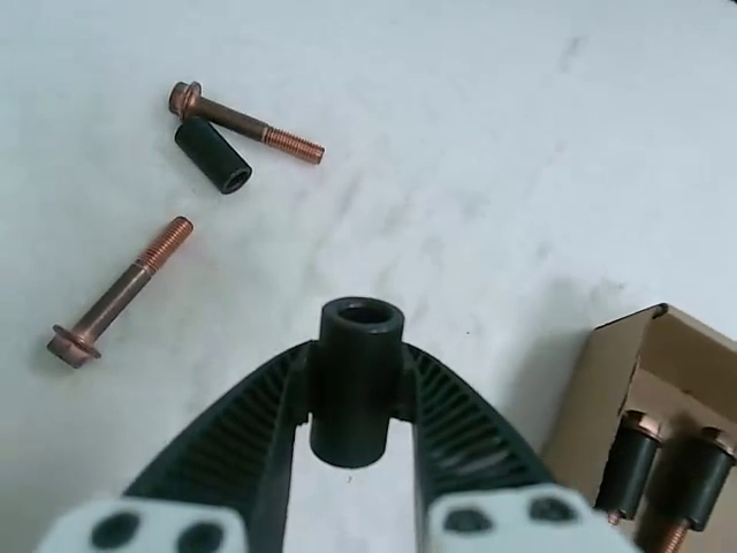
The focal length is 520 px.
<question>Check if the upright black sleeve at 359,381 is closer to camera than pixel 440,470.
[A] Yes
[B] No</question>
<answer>[B] No</answer>
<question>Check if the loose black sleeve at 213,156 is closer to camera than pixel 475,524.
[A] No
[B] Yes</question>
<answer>[A] No</answer>
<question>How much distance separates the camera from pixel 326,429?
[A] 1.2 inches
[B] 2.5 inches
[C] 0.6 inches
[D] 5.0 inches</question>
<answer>[D] 5.0 inches</answer>
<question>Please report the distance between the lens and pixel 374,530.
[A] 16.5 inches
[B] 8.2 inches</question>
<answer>[B] 8.2 inches</answer>
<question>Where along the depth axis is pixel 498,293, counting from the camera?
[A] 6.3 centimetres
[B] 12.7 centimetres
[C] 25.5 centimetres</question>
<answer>[C] 25.5 centimetres</answer>
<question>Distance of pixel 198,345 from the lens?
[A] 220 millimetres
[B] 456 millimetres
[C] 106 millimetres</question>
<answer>[A] 220 millimetres</answer>
